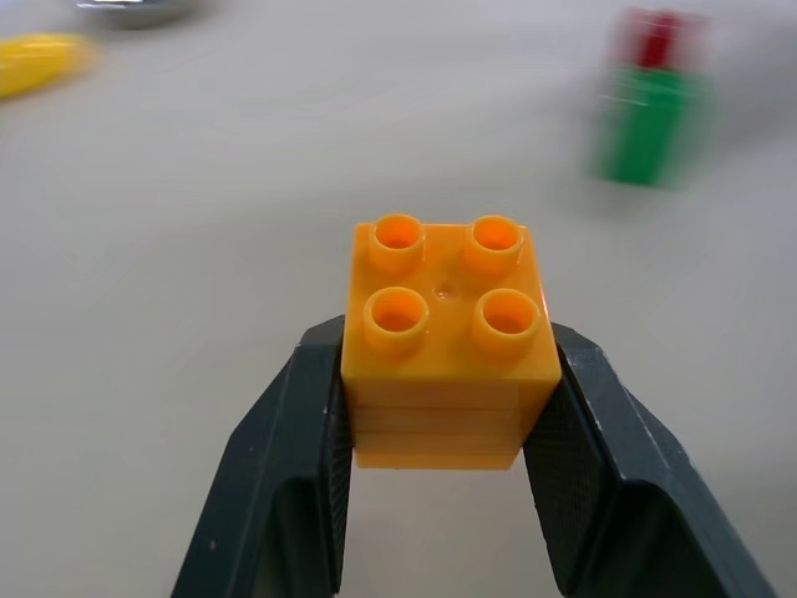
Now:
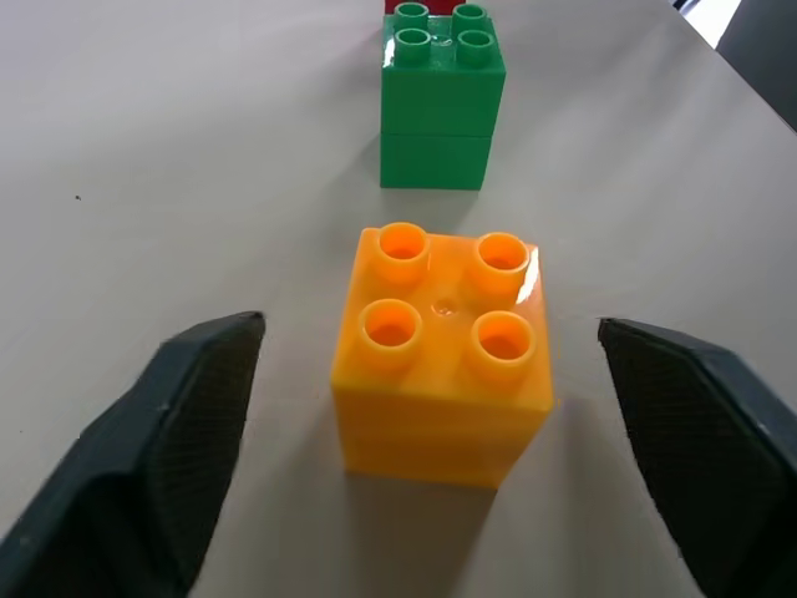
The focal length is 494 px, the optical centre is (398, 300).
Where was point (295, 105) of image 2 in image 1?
[530, 122]
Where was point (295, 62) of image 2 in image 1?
[530, 97]
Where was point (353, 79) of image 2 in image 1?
[570, 110]
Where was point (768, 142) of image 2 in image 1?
out of view
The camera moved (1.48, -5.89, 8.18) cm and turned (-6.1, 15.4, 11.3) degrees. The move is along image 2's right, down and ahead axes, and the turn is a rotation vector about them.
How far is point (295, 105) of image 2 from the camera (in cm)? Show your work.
Same point in image 1: (530, 122)
Lens distortion: small
With the camera's turn undone = (530, 122) rotated by (6.1, -15.4, -11.3) degrees = (355, 55)
Shift in x = 355 - 295 = 60 px
Pixels from centre = 355 - 398 = -43 px
Depth = (focal length * move right - pixels from centre * move ahead) / shift = (494 * 1.48 - (-43) * 8.18) / 60 = (731.12 - (-351.74)) / 60 = 1082.86 / 60 = 18.0 cm
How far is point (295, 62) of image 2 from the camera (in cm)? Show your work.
Same point in image 1: (530, 97)
Lens distortion: small
With the camera's turn undone = (530, 97) rotated by (6.1, -15.4, -11.3) degrees = (350, 29)
Shift in x = 350 - 295 = 55 px
Pixels from centre = 350 - 398 = -48 px
Depth = (focal length * move right - pixels from centre * move ahead) / shift = (494 * 1.48 - (-48) * 8.18) / 55 = (731.12 - (-392.64)) / 55 = 1123.76 / 55 = 20.4 cm
